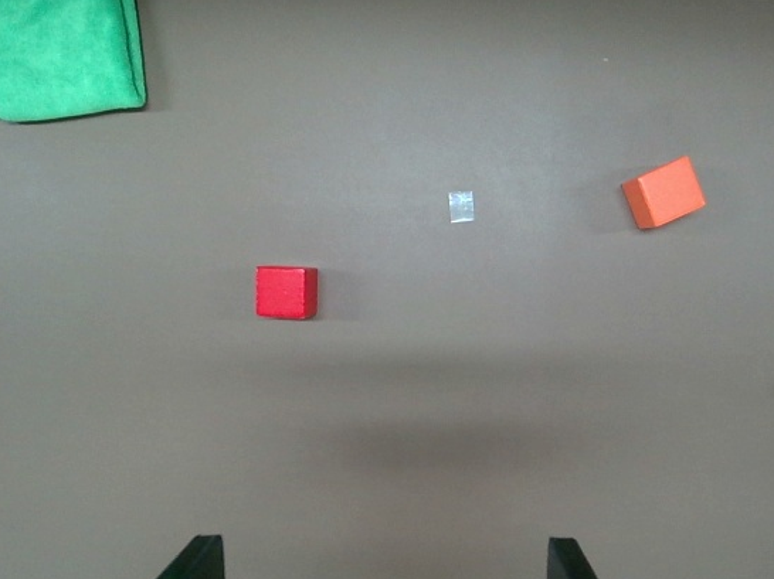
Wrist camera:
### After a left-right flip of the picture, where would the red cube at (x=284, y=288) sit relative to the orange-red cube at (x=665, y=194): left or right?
Right.

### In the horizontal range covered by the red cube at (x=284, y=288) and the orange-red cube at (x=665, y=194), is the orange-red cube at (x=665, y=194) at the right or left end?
Right.

